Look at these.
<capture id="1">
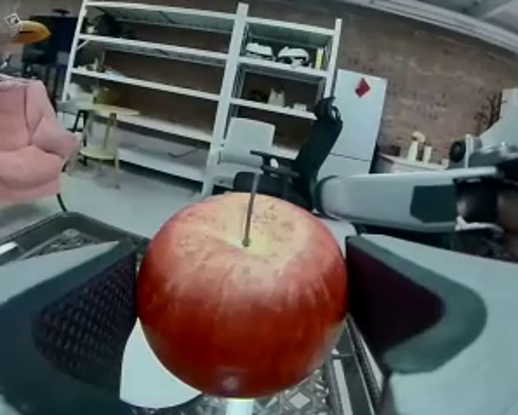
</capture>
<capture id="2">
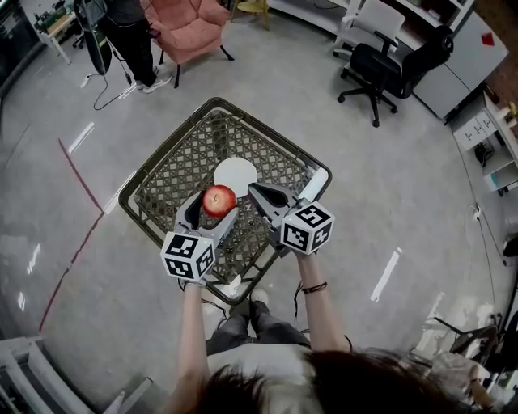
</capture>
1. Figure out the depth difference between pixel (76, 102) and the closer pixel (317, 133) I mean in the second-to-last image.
49 cm
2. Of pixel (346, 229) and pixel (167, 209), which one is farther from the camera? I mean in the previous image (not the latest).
Pixel (346, 229)
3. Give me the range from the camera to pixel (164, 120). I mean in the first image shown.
315 cm
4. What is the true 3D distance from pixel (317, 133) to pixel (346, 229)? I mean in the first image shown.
125 cm
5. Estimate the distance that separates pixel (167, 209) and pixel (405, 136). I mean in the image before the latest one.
298 cm
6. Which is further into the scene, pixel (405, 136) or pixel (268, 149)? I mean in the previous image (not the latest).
Pixel (405, 136)
